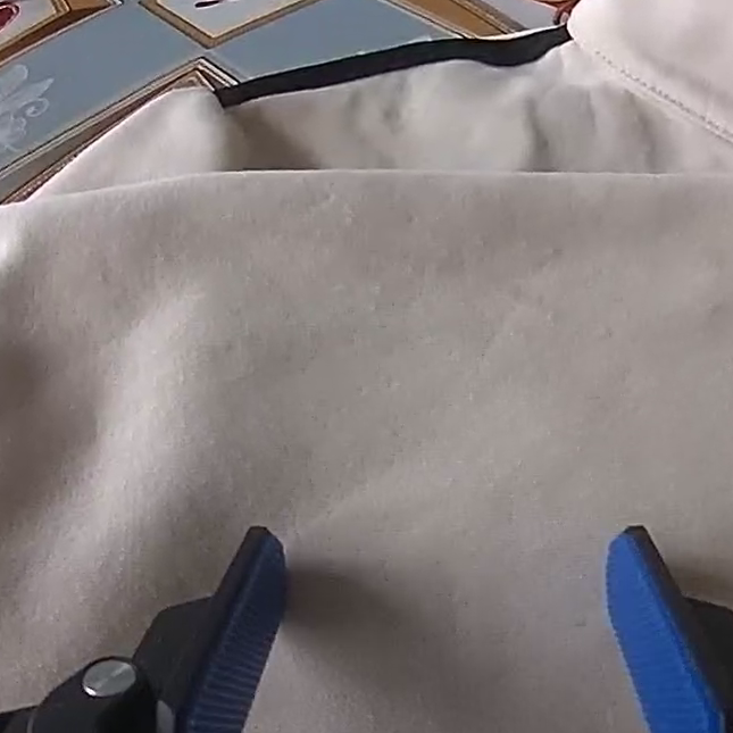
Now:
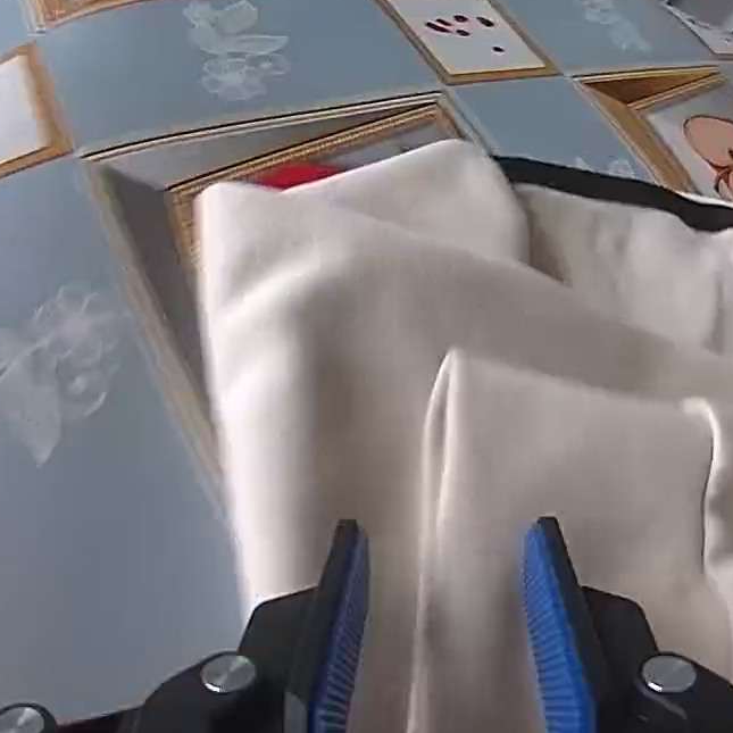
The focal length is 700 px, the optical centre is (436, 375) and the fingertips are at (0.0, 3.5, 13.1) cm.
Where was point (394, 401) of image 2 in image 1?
[74, 362]
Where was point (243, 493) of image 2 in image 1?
out of view
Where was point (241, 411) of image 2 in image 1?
out of view
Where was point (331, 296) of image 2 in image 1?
[3, 285]
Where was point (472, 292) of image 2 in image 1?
[145, 225]
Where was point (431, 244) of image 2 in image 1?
[95, 197]
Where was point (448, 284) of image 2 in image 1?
[116, 227]
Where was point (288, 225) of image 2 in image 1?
out of view
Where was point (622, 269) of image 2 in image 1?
[396, 137]
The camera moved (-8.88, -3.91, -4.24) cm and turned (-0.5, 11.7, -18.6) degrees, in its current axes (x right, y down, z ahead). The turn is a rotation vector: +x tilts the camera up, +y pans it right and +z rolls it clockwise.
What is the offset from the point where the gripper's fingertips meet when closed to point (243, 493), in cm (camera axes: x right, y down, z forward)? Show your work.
Same point in image 1: out of view, so can't triangulate
Estimated depth: about 13.6 cm
Right of the camera: about -3.9 cm
Down from the camera: about 2.4 cm
Offset = (right, down, depth) - fingertips = (-3.9, 2.4, 13.6) - (0.0, 3.5, 13.1) = (-3.9, -1.1, 0.5) cm
Would closing now pinch that exact spot? maybe
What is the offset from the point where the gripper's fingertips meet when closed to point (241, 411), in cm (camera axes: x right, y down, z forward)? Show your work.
Same point in image 1: out of view, so can't triangulate
Estimated depth: about 14.2 cm
Right of the camera: about -4.1 cm
Down from the camera: about 0.8 cm
Offset = (right, down, depth) - fingertips = (-4.1, 0.8, 14.2) - (0.0, 3.5, 13.1) = (-4.1, -2.7, 1.1) cm
Would closing now pinch that exact spot? no
